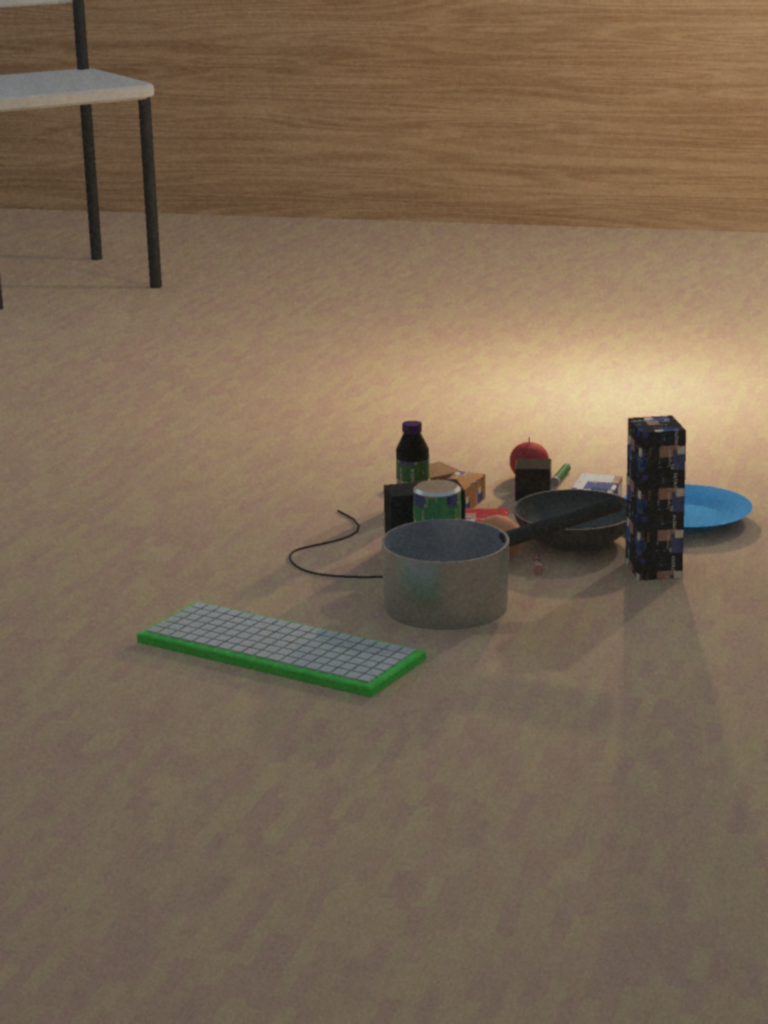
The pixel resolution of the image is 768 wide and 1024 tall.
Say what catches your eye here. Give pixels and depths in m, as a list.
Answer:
- block (532, 476): 3.043 m
- keyboard (283, 648): 2.491 m

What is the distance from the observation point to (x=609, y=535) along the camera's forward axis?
280.4cm

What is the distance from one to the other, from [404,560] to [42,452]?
3.328 feet

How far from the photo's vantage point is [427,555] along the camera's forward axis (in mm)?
2715

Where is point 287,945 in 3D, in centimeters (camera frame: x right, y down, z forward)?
(-9.1, 40.8, 186.1)

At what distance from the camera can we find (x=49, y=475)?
3240 mm

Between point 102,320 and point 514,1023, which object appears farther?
point 102,320

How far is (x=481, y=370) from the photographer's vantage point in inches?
149.47

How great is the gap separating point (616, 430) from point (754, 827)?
1426 millimetres

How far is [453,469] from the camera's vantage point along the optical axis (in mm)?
3132

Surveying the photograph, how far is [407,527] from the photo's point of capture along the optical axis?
8.821 ft

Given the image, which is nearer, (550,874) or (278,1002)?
(278,1002)

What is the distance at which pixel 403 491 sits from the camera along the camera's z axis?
281.2cm

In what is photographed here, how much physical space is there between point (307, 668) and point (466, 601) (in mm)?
254

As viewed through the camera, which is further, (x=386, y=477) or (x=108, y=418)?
(x=108, y=418)

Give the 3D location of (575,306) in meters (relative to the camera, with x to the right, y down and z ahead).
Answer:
(0.414, -0.445, 4.278)

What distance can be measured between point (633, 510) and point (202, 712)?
71.4 centimetres

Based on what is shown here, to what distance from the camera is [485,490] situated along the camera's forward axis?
3.114 meters
